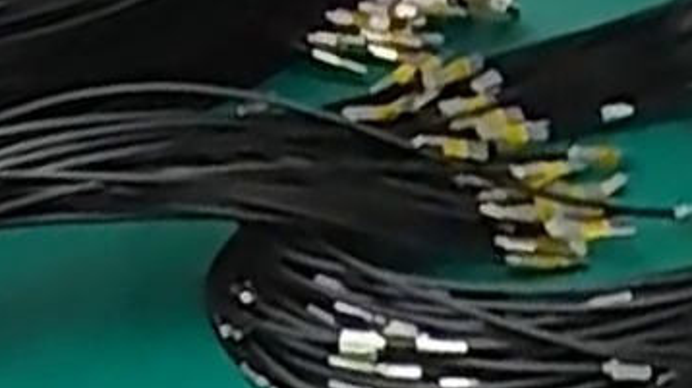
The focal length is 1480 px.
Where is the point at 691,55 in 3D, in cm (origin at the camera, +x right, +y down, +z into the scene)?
(17.3, -7.0, 75.9)

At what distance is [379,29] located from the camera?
0.836m

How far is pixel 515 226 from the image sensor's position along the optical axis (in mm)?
632

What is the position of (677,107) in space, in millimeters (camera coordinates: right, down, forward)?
(163, -43, 743)

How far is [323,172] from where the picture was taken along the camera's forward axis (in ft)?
1.965

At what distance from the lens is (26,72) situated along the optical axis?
71.9 centimetres

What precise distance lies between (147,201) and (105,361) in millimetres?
71

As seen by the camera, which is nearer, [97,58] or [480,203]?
[480,203]

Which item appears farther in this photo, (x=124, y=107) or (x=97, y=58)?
(x=97, y=58)

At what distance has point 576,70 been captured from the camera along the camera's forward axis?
72.0 cm

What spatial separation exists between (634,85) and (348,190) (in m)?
0.199

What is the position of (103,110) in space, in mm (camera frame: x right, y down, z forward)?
(-101, -35, 614)

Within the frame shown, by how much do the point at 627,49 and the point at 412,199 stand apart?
18.4 cm

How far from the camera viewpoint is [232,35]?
867mm

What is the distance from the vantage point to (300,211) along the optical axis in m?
0.605

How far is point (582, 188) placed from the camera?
67.5 centimetres

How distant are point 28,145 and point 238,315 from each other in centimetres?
11.3

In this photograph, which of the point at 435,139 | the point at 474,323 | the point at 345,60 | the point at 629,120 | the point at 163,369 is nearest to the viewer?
the point at 474,323

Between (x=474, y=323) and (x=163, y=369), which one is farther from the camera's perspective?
(x=163, y=369)

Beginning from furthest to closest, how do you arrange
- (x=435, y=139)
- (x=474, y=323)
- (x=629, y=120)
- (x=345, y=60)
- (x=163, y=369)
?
(x=345, y=60)
(x=629, y=120)
(x=435, y=139)
(x=163, y=369)
(x=474, y=323)

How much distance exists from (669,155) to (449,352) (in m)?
0.250

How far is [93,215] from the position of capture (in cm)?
59.2

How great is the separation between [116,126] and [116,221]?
3.9 centimetres
